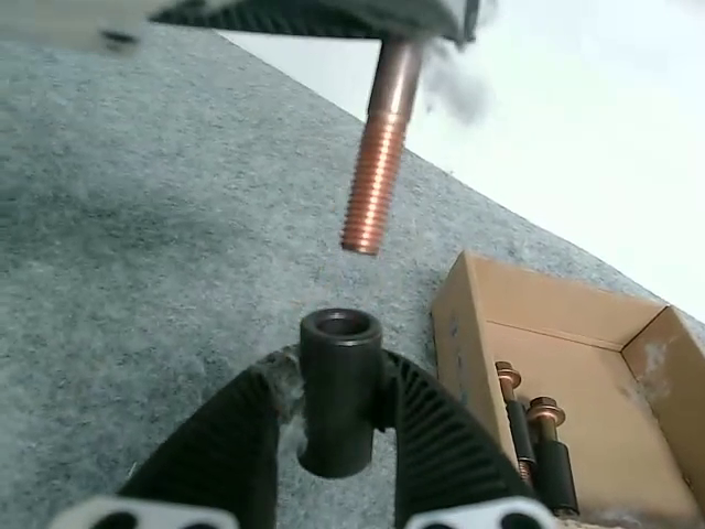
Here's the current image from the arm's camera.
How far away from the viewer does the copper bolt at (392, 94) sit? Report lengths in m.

0.112

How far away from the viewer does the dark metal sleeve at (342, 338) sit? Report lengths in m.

0.106

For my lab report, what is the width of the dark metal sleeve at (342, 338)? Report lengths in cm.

1.7

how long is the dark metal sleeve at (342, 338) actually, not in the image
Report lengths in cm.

3.9

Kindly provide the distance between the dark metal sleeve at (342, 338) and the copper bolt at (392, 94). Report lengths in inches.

2.2

